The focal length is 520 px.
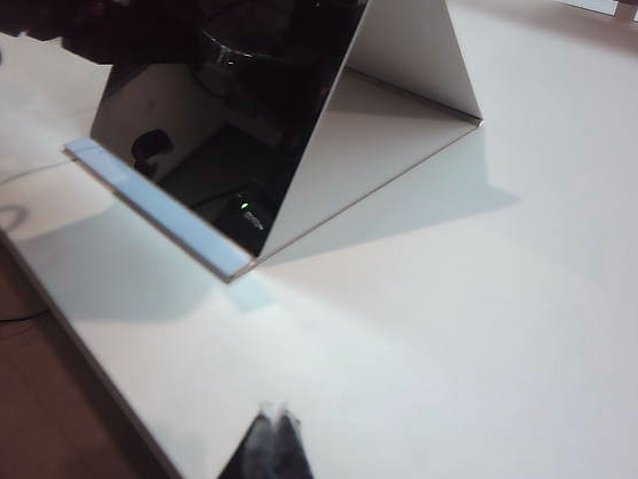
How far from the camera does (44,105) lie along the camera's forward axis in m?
0.439

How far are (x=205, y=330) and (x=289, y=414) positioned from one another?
62 millimetres

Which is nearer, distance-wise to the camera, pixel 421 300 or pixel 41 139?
pixel 421 300

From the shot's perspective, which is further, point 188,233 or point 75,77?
point 75,77

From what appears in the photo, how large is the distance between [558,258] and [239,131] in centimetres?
19.6

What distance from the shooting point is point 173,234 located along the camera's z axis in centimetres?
30.9

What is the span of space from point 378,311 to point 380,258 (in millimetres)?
39

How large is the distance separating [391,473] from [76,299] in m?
0.178

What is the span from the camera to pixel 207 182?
30.5 cm

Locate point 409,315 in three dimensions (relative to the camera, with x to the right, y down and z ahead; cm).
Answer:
(4.6, 3.9, 26.3)

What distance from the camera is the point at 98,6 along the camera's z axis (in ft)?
0.807

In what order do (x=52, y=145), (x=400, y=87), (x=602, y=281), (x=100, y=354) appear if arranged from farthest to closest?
1. (x=400, y=87)
2. (x=52, y=145)
3. (x=602, y=281)
4. (x=100, y=354)

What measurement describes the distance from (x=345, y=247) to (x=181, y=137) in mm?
120

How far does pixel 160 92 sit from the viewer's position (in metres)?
0.314

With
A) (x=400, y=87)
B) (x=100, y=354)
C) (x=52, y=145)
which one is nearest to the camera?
(x=100, y=354)

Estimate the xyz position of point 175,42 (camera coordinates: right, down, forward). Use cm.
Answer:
(-7.8, -10.8, 28.2)

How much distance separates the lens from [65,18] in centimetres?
24.1

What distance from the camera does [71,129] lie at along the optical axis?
40.7 centimetres

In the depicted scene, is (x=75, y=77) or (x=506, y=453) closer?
(x=506, y=453)

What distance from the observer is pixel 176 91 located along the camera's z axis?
308mm

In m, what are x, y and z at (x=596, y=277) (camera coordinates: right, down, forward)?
(0.152, 0.020, 0.286)

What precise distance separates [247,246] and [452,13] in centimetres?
49.0

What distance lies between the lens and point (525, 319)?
263 millimetres
